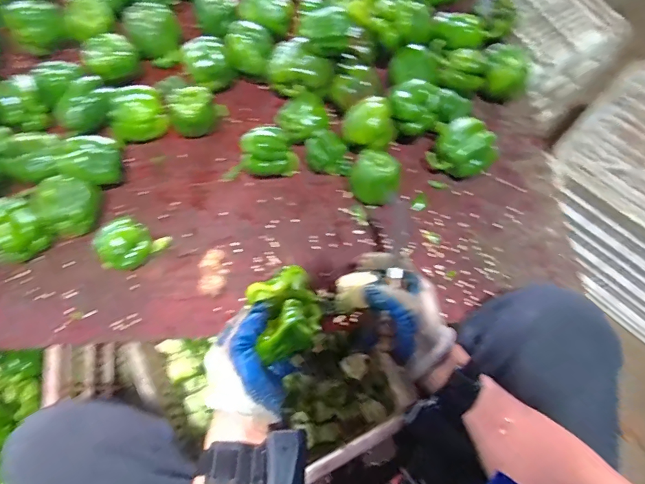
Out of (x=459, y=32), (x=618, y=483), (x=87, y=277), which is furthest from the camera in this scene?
(x=459, y=32)

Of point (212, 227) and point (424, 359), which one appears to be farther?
point (212, 227)

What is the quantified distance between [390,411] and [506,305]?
0.918 ft

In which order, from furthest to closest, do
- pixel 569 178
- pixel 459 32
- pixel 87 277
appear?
pixel 569 178 → pixel 459 32 → pixel 87 277

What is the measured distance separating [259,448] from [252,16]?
2.098ft

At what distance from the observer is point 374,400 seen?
0.67m

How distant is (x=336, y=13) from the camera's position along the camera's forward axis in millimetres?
594

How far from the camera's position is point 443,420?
1.416 ft

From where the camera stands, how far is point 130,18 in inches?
25.84

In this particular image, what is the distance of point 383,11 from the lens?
0.61 metres

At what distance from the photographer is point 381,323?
0.46 metres

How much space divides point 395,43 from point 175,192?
1.361 feet

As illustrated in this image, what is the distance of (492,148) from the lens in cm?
60.7

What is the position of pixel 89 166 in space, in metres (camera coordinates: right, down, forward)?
(-0.324, -0.105, 0.562)

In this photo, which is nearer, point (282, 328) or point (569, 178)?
point (282, 328)

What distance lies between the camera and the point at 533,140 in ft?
2.22

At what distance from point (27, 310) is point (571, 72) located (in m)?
1.06

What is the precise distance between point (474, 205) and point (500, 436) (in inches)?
13.44

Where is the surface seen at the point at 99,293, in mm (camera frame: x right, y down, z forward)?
(-313, 71, 572)

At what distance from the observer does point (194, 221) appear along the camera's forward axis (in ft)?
2.01

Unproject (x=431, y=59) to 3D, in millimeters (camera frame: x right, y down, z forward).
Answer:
(168, -282, 631)

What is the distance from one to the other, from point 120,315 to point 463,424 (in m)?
0.45

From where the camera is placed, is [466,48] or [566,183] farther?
[566,183]
